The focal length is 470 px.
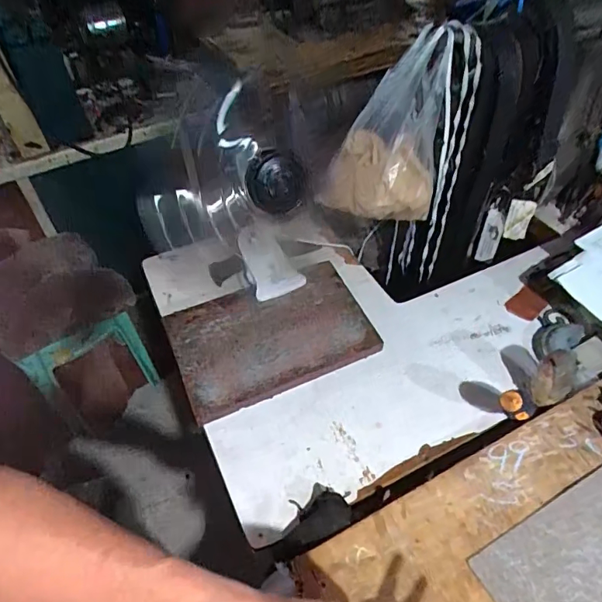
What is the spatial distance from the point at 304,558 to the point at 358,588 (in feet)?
0.196

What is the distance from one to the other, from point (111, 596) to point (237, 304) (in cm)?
45.6

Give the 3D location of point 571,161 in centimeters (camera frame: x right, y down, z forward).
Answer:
(49.5, -25.5, 86.6)

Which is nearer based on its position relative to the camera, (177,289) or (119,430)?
(177,289)

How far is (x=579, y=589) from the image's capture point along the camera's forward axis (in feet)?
1.525

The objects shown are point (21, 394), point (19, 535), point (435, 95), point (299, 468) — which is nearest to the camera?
point (19, 535)

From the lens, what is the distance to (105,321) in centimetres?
128.0

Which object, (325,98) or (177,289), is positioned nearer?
(177,289)

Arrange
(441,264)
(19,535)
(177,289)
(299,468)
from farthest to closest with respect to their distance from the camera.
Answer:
1. (441,264)
2. (177,289)
3. (299,468)
4. (19,535)

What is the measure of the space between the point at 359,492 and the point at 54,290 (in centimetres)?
107.2

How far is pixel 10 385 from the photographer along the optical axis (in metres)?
1.398

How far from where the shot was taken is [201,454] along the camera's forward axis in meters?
1.423

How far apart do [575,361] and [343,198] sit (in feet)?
1.435

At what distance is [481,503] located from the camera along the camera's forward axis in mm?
519

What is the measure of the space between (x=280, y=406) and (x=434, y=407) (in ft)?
0.682

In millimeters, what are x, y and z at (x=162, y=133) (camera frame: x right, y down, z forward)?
(-407, -493, 1389)

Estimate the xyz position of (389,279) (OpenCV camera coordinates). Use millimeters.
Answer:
(212, -51, 1141)

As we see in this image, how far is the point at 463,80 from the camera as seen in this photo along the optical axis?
67.7 centimetres

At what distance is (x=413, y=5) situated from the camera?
1.711 metres

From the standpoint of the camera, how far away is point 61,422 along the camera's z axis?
1.430 m

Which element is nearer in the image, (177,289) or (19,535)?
(19,535)

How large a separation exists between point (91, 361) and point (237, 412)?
1062 mm

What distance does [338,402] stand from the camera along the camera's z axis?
64.4cm
